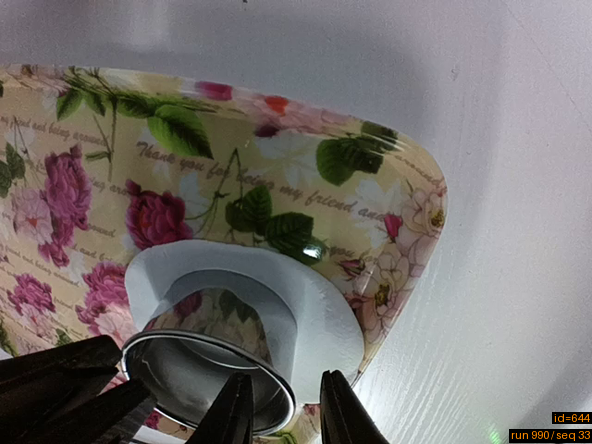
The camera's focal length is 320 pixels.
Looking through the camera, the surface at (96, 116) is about 0.100 m away.
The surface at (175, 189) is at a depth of 0.109 m.
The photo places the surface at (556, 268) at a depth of 0.107 m.
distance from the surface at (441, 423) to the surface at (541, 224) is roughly 0.146 m
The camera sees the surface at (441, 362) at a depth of 0.137 m.
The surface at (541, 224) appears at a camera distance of 0.100 m.
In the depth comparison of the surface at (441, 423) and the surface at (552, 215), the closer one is the surface at (552, 215).
